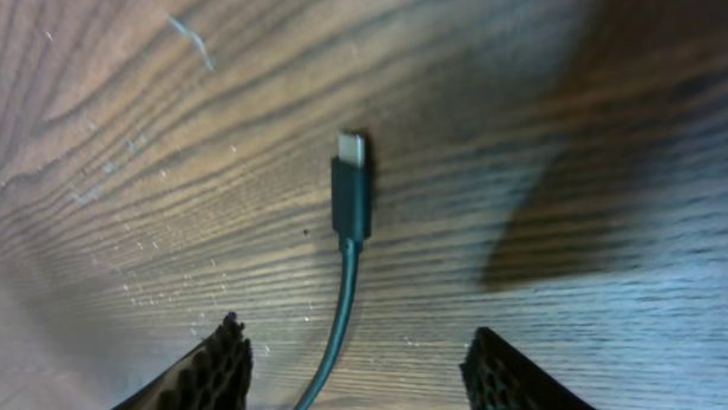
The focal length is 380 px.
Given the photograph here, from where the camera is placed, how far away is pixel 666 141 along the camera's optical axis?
68mm

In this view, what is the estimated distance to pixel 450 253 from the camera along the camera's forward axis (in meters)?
0.103

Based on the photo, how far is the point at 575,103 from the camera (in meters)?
0.072

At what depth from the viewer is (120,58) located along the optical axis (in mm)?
118

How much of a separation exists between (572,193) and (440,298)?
0.162 ft

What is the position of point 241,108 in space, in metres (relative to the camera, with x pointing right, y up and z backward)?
(-0.035, 0.027, -0.108)

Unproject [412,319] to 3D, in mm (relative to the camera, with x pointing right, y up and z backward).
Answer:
(16, -37, -124)

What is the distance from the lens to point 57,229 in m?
0.213

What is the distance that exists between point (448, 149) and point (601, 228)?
37mm

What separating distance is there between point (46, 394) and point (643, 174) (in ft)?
2.502

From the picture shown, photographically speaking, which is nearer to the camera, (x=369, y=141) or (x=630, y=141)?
(x=630, y=141)

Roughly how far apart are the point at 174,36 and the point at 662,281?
135 millimetres

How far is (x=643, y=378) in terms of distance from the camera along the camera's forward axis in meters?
0.097

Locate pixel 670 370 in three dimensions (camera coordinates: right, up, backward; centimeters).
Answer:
(7.5, -4.1, -9.3)

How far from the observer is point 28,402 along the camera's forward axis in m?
0.691

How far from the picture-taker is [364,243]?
0.115 metres

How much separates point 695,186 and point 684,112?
0.015m

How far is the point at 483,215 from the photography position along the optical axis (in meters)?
0.093

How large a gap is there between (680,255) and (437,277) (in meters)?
0.056

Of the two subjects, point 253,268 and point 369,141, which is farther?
point 253,268

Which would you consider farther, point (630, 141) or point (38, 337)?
point (38, 337)

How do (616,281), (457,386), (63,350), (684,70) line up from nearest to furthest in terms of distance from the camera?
(684,70), (616,281), (457,386), (63,350)

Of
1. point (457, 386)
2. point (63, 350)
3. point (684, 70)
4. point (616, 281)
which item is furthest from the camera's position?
point (63, 350)
